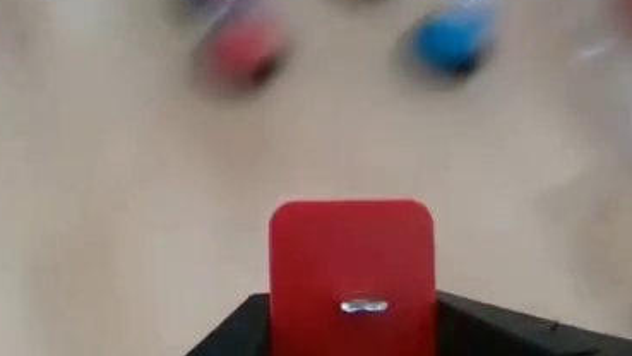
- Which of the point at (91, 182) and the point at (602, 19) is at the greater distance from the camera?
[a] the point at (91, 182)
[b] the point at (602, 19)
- b
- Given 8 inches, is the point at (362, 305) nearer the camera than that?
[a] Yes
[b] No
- a
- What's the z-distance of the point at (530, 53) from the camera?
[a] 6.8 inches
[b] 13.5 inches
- b
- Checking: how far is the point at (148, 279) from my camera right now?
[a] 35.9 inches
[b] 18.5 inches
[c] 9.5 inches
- c
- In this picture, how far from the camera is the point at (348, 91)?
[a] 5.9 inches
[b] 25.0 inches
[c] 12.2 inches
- c
